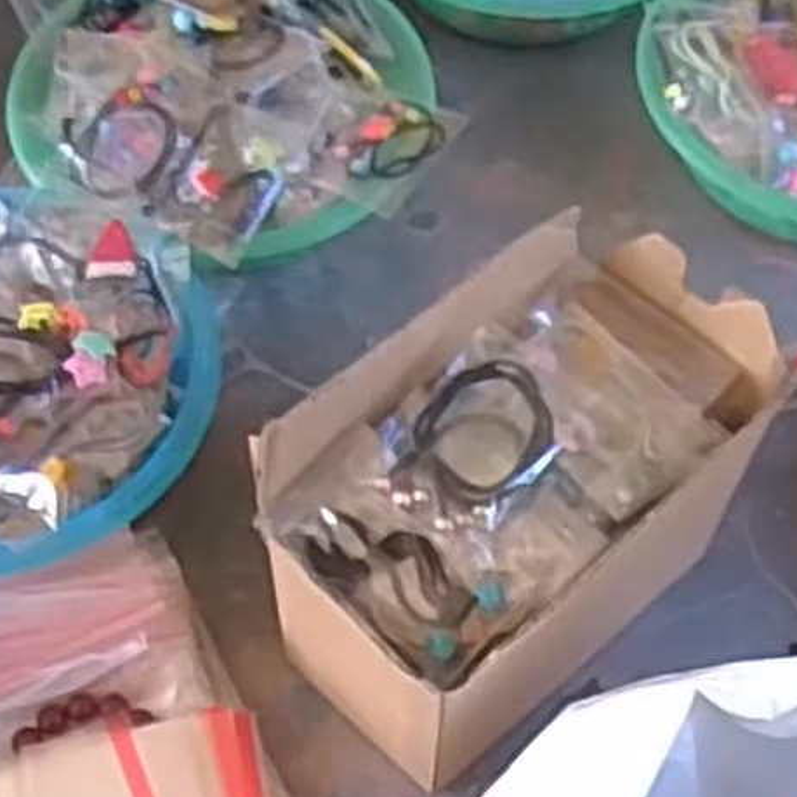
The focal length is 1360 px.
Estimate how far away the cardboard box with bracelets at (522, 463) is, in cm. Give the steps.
Edges: (328, 702), (758, 302)
Actual size ≈ 26.6 cm
Size in the image = √((758 - 328)² + (702 - 302)²) = 587 px
Depth = focal length × actual size / size in the image = 1360 × 26.6 / 587 = 61.6 cm
